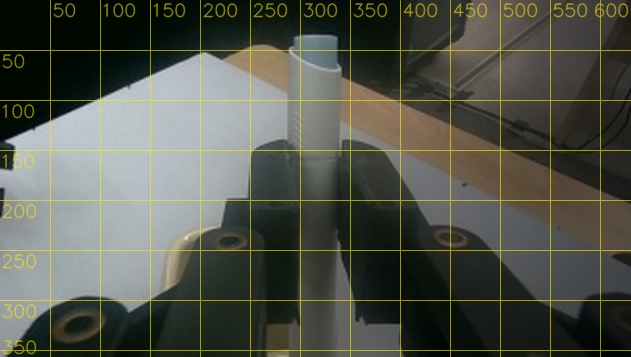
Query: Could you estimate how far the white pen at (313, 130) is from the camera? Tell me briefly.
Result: Maybe 0.099 m.
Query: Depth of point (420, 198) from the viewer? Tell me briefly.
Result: 0.394 m, roughly.
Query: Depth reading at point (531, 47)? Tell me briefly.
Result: It's roughly 2.238 m from the lens.
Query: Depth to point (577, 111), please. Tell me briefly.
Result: Maybe 1.531 m.
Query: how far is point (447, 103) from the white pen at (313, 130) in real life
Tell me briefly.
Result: Around 1.832 m, point to point.
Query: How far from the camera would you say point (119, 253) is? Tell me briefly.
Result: Close to 0.341 m.
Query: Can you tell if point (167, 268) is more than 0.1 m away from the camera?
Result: Yep
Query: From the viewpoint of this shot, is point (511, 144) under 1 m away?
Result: Nope
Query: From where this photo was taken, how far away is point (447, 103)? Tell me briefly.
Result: I'd say 1.819 m.
